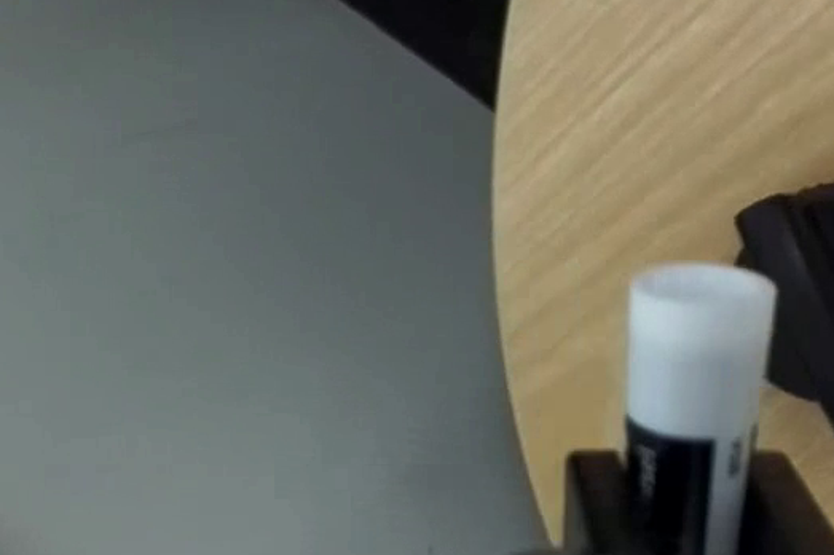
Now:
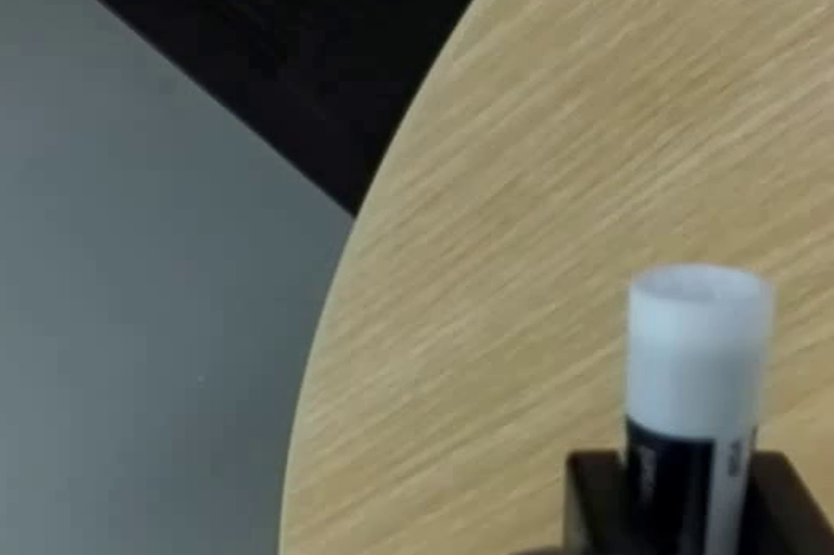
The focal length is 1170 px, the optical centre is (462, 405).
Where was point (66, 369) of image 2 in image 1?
[289, 229]
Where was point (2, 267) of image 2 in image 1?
[229, 150]
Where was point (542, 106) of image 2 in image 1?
out of view
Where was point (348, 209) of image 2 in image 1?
hidden
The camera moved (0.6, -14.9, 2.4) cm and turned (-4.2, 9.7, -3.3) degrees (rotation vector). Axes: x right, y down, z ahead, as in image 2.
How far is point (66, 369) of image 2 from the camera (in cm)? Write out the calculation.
Same point in image 1: (289, 229)
Lens distortion: small
Without the rotation = (289, 229) rotated by (4.2, -9.7, 3.3) degrees = (89, 115)
Shift in y = 115 − 369 = -254 px
Pixels from centre = 115 − 405 = -290 px
Depth = (focal length × move down − pixels from centre × move ahead) ÷ shift = (1170 × (-14.9) − (-290) × 2.4) ÷ (-254) = (-17433 − (-696)) ÷ (-254) = -16737 ÷ (-254) = 65.9 cm
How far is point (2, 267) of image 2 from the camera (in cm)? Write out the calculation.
Same point in image 1: (229, 150)
Lens distortion: small
Without the rotation = (229, 150) rotated by (4.2, -9.7, 3.3) degrees = (26, 23)
Shift in y = 23 − 267 = -244 px
Pixels from centre = 23 − 405 = -382 px
Depth = (focal length × move down − pixels from centre × move ahead) ÷ shift = (1170 × (-14.9) − (-382) × 2.4) ÷ (-244) = (-17433 − (-916.8)) ÷ (-244) = -16516.2 ÷ (-244) = 67.7 cm
